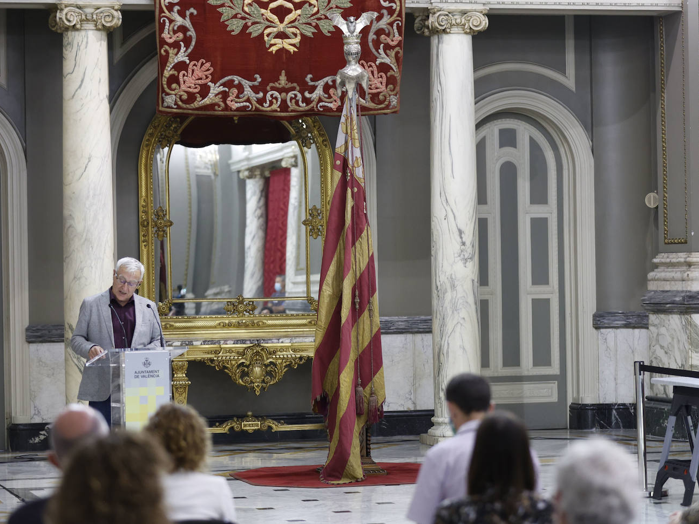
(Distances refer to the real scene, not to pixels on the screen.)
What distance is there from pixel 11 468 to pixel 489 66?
5937mm

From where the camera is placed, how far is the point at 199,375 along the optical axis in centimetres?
1819

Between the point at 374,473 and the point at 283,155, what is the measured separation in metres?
5.08

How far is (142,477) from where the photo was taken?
405 cm

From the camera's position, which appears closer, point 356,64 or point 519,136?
point 356,64

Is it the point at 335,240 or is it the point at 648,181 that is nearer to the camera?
the point at 335,240

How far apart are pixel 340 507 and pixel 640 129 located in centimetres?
763

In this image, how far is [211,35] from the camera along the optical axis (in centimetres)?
1542

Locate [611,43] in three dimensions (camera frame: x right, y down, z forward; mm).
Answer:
(2346, -1950, 18810)

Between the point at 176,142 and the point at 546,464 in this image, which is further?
the point at 176,142

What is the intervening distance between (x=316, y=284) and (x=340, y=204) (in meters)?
4.44

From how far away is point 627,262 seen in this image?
1883 cm

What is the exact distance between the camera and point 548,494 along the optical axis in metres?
12.8

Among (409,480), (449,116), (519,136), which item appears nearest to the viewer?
(409,480)

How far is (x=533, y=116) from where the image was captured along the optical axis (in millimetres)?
19029

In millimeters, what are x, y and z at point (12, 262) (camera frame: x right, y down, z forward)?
(-2767, 0, 17284)

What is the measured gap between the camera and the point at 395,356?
18.2 m

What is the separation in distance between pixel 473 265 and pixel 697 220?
2.11 metres

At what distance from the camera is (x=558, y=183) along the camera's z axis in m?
19.1

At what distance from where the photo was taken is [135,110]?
59.1ft

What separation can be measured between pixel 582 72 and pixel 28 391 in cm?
572

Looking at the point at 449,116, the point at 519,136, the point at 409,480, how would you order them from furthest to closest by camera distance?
1. the point at 519,136
2. the point at 449,116
3. the point at 409,480

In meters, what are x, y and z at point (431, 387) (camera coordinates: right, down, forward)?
(0.71, 1.09, 18.30)
